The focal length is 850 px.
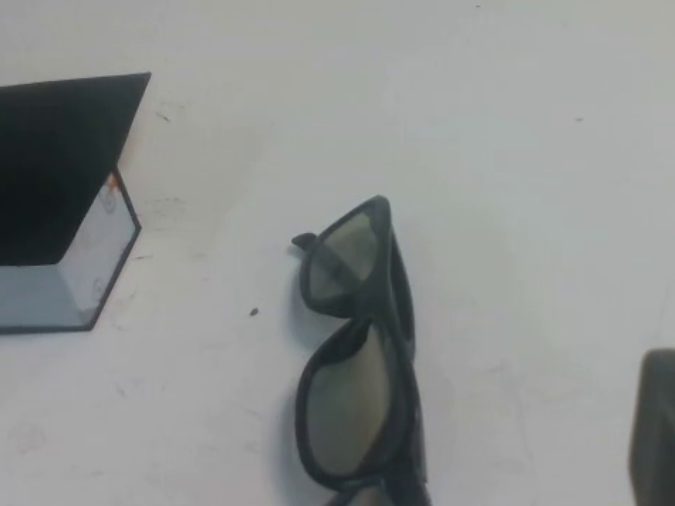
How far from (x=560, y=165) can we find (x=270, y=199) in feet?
0.451

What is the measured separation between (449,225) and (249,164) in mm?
119

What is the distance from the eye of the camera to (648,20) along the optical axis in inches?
19.26

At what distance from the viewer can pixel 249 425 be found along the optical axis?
30.5cm

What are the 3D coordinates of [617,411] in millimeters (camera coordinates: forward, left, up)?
(283, -93, -53)

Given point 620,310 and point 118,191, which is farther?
point 118,191

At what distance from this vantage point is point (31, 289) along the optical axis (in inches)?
13.78

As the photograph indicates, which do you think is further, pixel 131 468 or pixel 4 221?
pixel 4 221

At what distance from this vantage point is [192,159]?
1.469 ft

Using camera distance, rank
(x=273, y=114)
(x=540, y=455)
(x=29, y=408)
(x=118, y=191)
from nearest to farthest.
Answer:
(x=540, y=455) < (x=29, y=408) < (x=118, y=191) < (x=273, y=114)

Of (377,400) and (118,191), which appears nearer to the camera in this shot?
(377,400)

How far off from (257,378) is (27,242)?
10.8 centimetres

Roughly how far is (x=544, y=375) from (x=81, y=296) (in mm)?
186

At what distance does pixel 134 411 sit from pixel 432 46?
291mm

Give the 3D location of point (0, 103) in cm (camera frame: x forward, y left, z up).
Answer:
(43.5, 16.7, 7.5)

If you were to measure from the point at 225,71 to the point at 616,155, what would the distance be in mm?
242

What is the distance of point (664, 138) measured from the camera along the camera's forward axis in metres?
0.398

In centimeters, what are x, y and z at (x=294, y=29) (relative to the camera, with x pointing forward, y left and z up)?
(55.0, 2.7, 14.4)

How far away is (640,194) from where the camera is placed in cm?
36.9

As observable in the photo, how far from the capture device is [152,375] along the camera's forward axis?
0.331 metres

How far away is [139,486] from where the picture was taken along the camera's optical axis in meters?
0.292

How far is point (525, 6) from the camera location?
20.75 inches

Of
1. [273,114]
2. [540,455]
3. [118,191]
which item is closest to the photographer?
[540,455]
